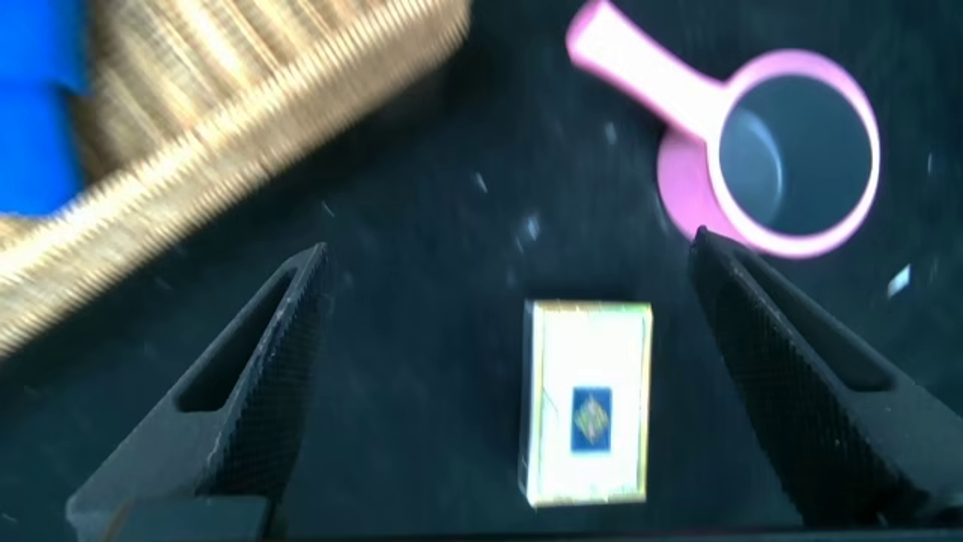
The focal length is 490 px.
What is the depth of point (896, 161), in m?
0.29
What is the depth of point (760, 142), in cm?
26.7
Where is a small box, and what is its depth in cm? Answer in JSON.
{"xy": [587, 336], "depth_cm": 23.4}
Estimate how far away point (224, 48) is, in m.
0.22
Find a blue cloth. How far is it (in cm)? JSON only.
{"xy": [41, 36], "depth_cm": 17.0}
